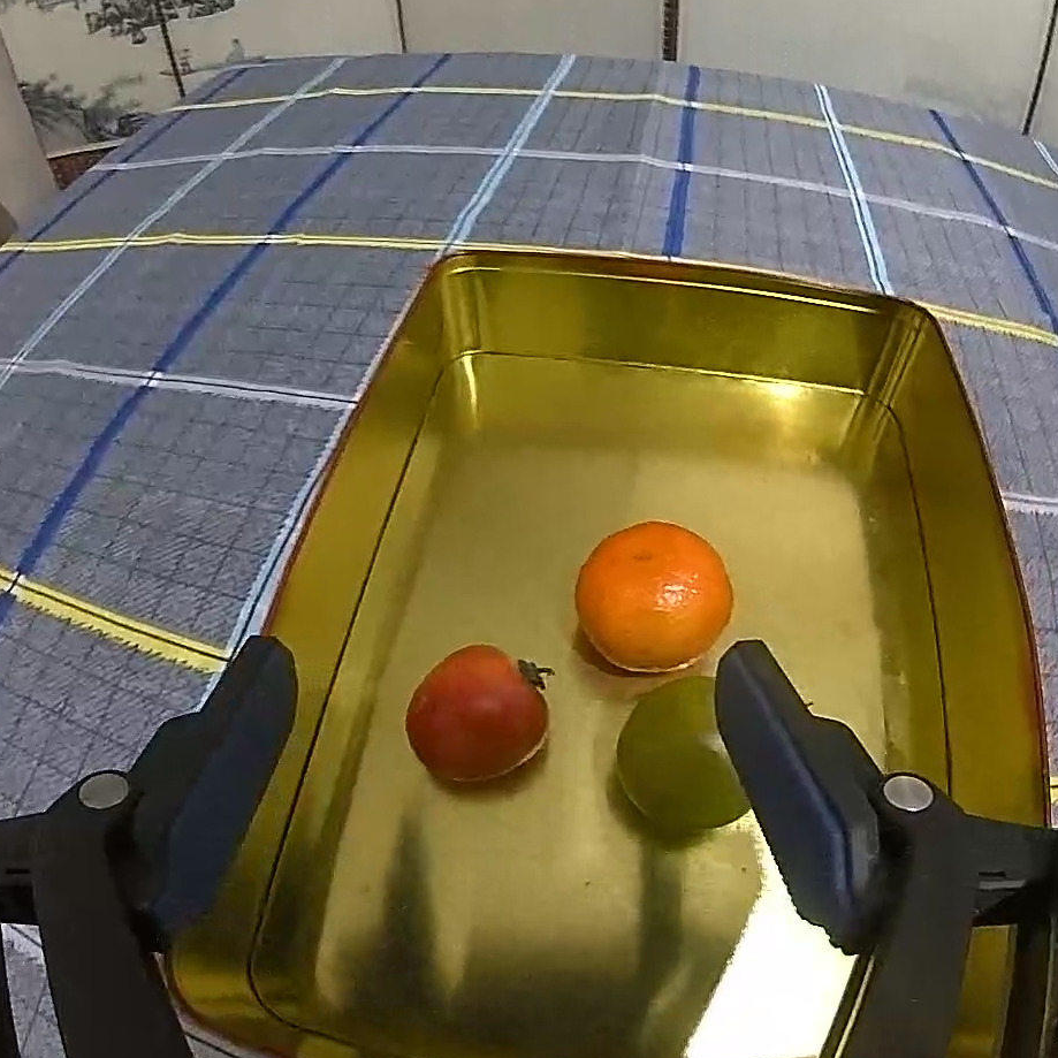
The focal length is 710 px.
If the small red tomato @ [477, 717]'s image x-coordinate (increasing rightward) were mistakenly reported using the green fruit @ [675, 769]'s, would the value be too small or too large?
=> Too large
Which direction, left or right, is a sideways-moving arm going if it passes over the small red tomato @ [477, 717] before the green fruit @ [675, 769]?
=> Right
